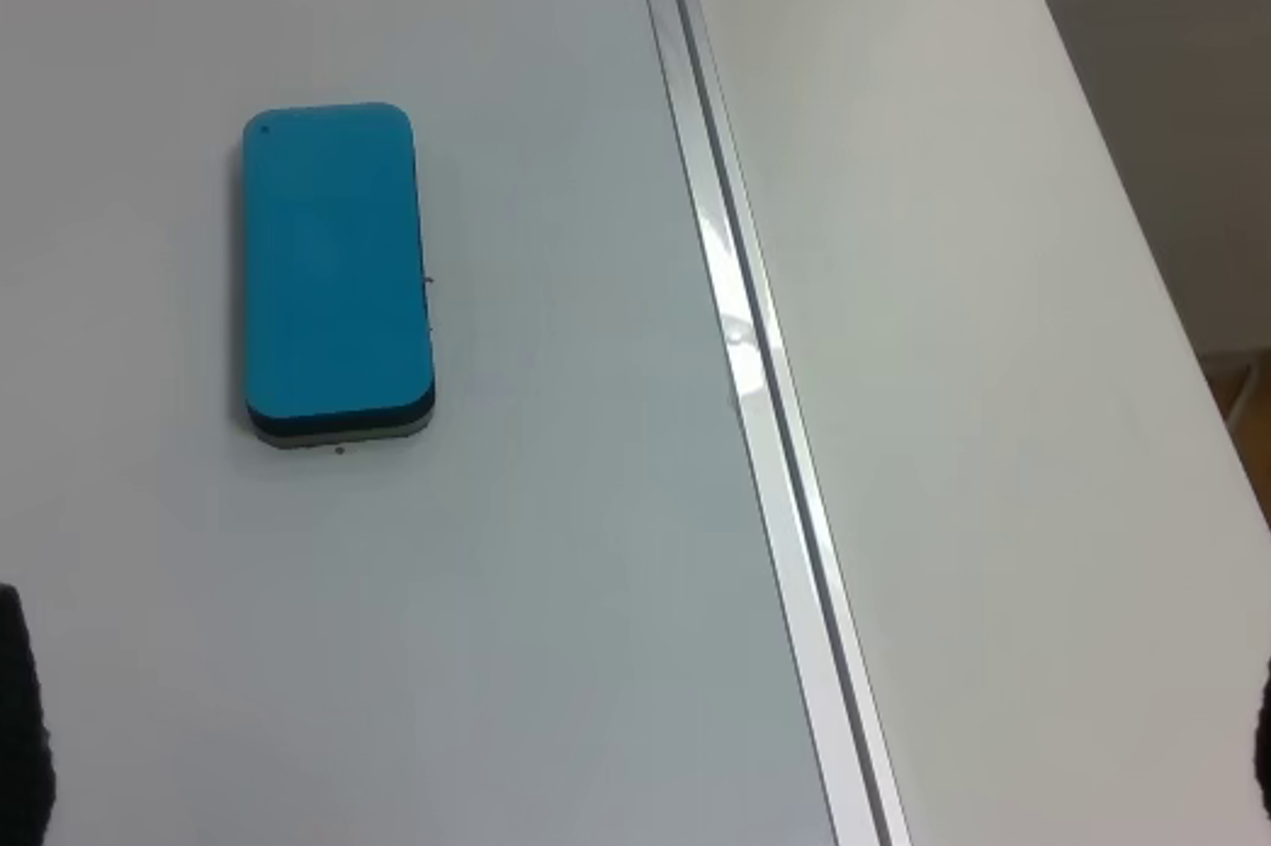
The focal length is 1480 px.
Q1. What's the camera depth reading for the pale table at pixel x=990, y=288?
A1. approx. 46.9 centimetres

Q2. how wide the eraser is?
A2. approx. 5.1 centimetres

